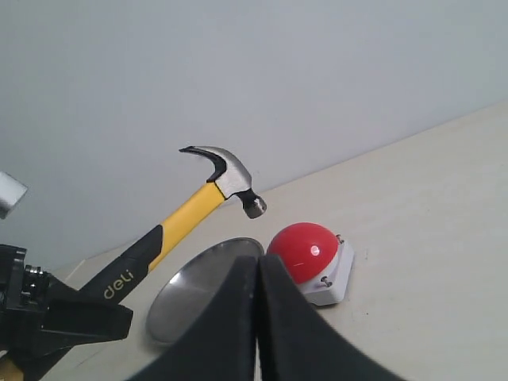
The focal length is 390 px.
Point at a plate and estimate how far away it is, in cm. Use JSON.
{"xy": [191, 290], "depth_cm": 60.8}
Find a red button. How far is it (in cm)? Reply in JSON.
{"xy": [305, 248], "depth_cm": 42.2}
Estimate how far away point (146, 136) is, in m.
0.75
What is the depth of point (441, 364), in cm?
31.0
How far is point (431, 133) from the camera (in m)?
0.61
